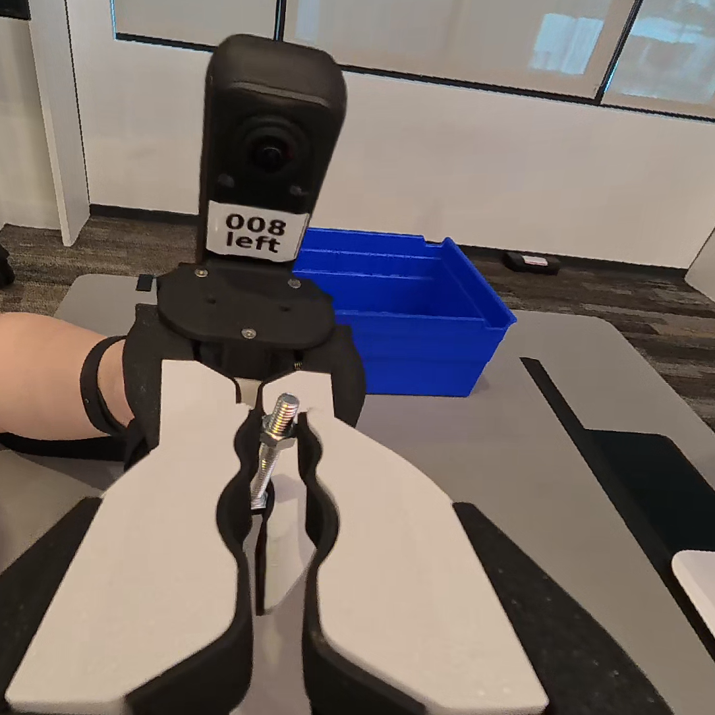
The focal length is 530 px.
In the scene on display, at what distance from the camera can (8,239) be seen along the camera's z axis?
235.5 cm

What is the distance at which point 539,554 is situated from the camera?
44.1cm

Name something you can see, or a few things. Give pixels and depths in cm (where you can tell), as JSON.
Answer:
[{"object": "bolt shaft", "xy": [263, 472]}, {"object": "nut", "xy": [275, 429], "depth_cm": 13.8}]

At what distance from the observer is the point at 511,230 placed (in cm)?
324.1

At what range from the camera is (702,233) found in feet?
11.281

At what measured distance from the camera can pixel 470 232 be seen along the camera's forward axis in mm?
3207

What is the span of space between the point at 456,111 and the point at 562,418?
256.1 cm

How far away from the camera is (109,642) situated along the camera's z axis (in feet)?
0.194

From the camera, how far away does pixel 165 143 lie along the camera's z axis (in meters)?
2.682

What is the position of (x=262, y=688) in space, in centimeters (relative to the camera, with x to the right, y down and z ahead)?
(-5.9, 20.7, 29.4)

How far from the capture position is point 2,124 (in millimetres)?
2314

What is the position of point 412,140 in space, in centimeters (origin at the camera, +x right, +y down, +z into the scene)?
(22.2, -101.1, 290.8)
